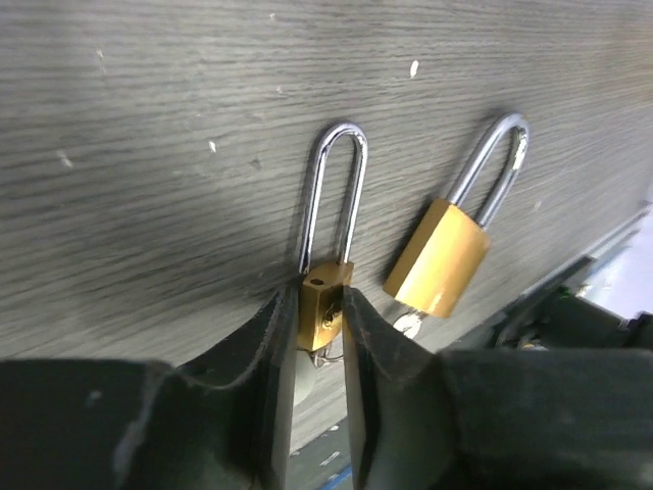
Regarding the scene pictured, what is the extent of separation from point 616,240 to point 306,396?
527mm

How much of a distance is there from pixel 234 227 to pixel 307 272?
38 mm

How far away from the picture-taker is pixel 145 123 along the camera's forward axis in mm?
94

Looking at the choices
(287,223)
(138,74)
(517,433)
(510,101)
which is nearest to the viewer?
(517,433)

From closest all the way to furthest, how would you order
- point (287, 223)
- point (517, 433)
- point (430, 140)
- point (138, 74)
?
point (517, 433) < point (138, 74) < point (287, 223) < point (430, 140)

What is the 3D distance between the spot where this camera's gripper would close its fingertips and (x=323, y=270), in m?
0.010

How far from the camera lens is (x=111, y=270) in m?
0.105

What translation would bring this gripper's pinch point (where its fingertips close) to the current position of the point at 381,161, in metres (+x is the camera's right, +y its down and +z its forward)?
(0.024, -0.051, 0.005)

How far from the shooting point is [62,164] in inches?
3.42

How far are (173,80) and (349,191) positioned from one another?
74 mm

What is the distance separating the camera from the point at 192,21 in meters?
0.091

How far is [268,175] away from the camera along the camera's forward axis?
12.3 centimetres

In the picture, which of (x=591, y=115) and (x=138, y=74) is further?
(x=591, y=115)

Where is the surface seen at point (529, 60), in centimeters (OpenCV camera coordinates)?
(9.7, -9.0, 19.1)

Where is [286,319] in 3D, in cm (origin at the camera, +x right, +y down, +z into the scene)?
(-1.2, 2.1, 11.7)

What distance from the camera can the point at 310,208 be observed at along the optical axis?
0.140m

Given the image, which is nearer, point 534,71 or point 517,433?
point 517,433

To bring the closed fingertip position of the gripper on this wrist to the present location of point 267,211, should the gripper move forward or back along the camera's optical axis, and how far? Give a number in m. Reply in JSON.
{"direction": "back", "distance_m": 0.020}

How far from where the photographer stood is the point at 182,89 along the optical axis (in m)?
0.096

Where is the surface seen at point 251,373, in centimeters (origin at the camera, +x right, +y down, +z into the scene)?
(-1.4, 2.2, 7.1)

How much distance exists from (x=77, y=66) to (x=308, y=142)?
65 millimetres

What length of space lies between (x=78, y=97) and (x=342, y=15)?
0.074 m

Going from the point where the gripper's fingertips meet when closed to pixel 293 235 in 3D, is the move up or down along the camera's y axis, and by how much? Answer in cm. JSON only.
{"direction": "up", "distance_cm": 2.2}

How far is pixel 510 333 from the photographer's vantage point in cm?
35.1

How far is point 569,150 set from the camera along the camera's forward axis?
0.277 metres

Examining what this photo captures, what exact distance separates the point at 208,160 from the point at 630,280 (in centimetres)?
71.7

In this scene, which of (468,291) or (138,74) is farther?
(468,291)
